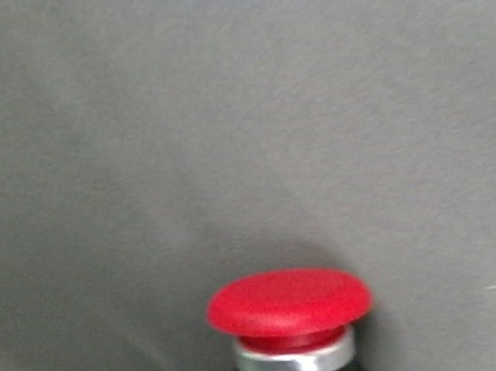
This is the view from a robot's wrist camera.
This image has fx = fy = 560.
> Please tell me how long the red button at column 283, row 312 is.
Roughly 3.8 cm.
